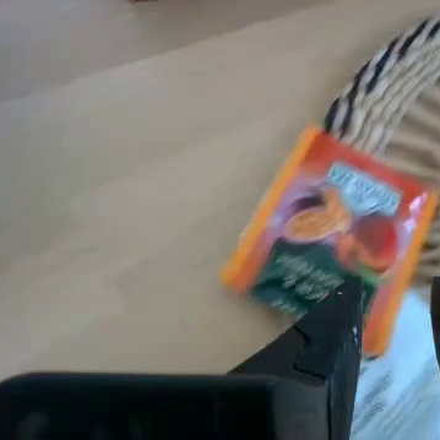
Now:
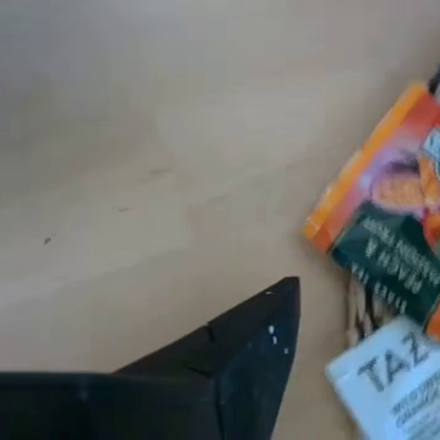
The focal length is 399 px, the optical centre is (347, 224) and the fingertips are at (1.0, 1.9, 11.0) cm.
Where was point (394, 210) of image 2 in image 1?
[307, 242]
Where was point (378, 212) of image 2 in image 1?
[292, 247]
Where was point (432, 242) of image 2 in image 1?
[348, 263]
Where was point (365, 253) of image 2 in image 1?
[285, 286]
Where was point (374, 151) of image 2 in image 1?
[280, 193]
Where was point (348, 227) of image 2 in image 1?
[266, 266]
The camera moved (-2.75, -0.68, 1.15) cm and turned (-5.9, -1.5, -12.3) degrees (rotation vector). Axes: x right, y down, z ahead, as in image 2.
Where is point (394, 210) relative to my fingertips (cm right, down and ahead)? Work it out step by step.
In image 1: (307, 242)
Lens distortion: small
Without the rotation = (307, 242) rotated by (5.9, 1.5, 12.3) degrees = (319, 193)
Disparity in x = 319 - 394 = -75 px
Pixels from centre = 319 - 347 = -28 px
Depth = (focal length * move right - pixels from centre * move ahead) / disparity = (399 * (-2.75) - (-28) * 1.15) / (-75) = (-1097.25 - (-32.2)) / (-75) = -1065.05 / (-75) = 14.2 cm
Right of the camera = (x - centre x) * depth / focal length = (394 - 347) * 14.2 / 399 = 1.7 cm
Down from the camera = (y - centre y) * depth / focal length = (210 - 224) * 14.2 / 399 = -0.5 cm
From the fingertips = (right, down, depth) - fingertips = (1.7, -0.5, 14.2) - (1.0, 1.9, 11.0) = (0.7, -2.4, 3.2) cm
Is that point where the fingertips would close? no
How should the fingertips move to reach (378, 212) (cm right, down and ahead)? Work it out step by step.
In image 1: (292, 247)
Lens distortion: small
Without the rotation = (292, 247) rotated by (5.9, 1.5, 12.3) degrees = (303, 195)
Disparity in x = 303 - 378 = -75 px
Pixels from centre = 303 - 347 = -44 px
Depth = (focal length * move right - pixels from centre * move ahead) / disparity = (399 * (-2.75) - (-44) * 1.15) / (-75) = (-1097.25 - (-50.6)) / (-75) = -1046.65 / (-75) = 14.0 cm
Right of the camera = (x - centre x) * depth / focal length = (378 - 347) * 14.0 / 399 = 1.1 cm
Down from the camera = (y - centre y) * depth / focal length = (212 - 224) * 14.0 / 399 = -0.4 cm
From the fingertips = (right, down, depth) - fingertips = (1.1, -0.4, 14.0) - (1.0, 1.9, 11.0) = (0.1, -2.3, 3.0) cm
Is that point where the fingertips would close? no
